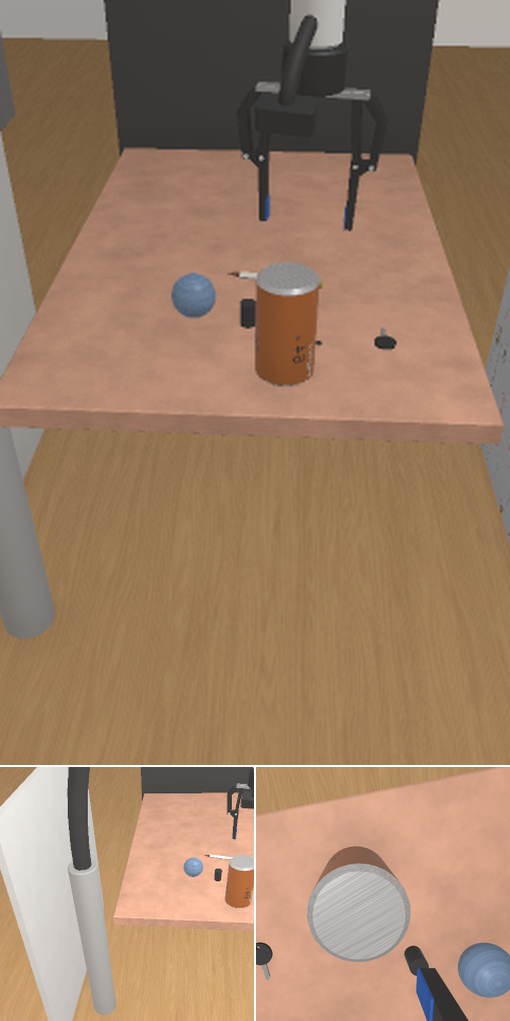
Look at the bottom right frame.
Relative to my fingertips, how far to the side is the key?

9.1 cm left

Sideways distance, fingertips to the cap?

7.2 cm right

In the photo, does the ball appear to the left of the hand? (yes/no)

No

